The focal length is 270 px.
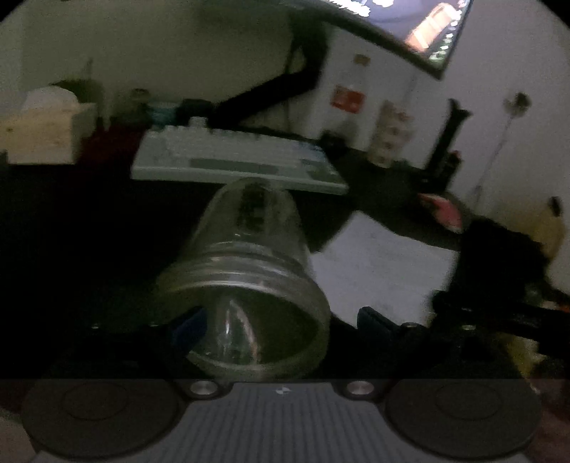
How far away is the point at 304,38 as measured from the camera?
42.0 centimetres

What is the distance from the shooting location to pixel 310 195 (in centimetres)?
37.6

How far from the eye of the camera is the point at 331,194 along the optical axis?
39.9 centimetres

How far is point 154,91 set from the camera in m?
0.474

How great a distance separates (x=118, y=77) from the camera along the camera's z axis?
423 mm

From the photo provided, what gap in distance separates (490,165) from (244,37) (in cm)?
94.7

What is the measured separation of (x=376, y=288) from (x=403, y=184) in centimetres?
39.7

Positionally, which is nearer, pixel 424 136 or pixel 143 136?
pixel 143 136

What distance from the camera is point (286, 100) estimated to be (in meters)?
0.544

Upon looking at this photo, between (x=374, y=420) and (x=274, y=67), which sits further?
(x=274, y=67)

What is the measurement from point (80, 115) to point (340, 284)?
0.411 metres

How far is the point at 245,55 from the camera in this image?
46.9 centimetres

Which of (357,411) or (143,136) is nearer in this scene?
(357,411)

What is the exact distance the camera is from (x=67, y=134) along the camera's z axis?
266mm

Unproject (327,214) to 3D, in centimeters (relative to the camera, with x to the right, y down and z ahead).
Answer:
(6.5, -4.2, 34.6)

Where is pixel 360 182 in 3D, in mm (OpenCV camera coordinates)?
(156, -120, 474)

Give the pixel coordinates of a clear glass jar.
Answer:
(249, 256)

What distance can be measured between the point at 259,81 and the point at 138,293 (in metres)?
0.535
